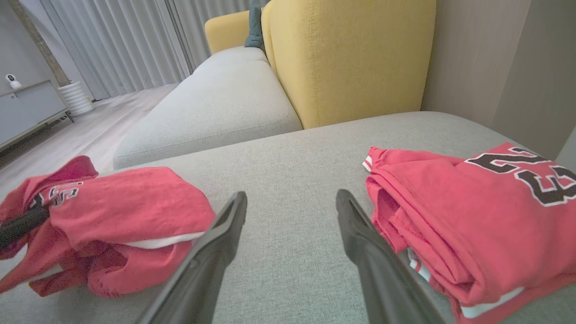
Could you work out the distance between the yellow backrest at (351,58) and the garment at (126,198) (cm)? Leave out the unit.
49
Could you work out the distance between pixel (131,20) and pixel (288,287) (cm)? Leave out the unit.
412
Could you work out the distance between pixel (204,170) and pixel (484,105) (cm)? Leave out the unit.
56
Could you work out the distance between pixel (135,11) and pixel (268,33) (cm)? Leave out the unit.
267
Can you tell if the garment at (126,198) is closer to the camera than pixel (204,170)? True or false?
true
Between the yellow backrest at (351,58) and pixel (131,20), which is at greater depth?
pixel (131,20)
